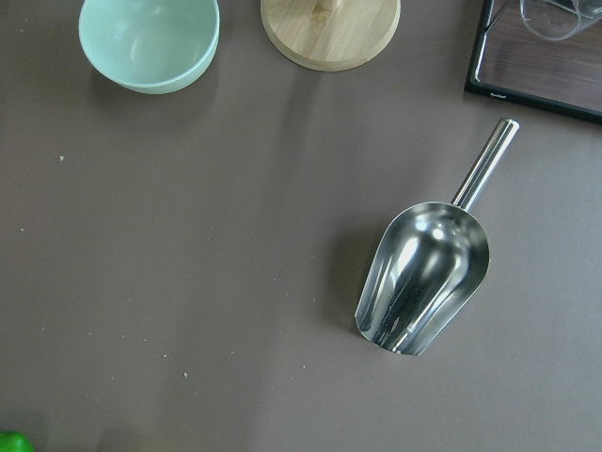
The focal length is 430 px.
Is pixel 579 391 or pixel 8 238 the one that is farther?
pixel 8 238

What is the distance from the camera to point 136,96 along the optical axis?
46.0cm

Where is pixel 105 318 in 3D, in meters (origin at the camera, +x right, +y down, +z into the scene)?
(-0.191, 0.092, 0.423)

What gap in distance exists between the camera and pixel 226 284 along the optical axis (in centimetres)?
42.8

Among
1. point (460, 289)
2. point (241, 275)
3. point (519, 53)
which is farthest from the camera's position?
point (519, 53)

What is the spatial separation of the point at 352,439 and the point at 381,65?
376mm

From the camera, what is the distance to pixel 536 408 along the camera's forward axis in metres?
0.407

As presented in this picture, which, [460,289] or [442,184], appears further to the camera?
[442,184]

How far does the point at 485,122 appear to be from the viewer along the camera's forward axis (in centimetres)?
45.3

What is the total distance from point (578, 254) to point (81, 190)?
1.653 ft

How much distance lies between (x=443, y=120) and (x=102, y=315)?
1.299ft

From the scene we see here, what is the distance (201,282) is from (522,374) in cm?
32.0

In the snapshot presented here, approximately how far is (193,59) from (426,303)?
338 mm

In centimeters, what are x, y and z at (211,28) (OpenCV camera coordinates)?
(-8.9, -19.2, 42.7)

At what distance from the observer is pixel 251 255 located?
43.2 centimetres

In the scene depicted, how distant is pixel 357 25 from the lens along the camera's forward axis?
460 millimetres

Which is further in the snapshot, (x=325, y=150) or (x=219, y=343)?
(x=325, y=150)

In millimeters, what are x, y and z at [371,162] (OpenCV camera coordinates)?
(71, -64, 447)

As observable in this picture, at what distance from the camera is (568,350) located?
0.415 meters

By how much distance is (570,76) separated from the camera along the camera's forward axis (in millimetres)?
454

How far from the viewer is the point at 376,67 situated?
464mm

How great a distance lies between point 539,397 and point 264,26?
0.463 meters

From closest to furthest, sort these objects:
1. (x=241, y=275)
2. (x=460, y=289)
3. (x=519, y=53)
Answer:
(x=460, y=289), (x=241, y=275), (x=519, y=53)
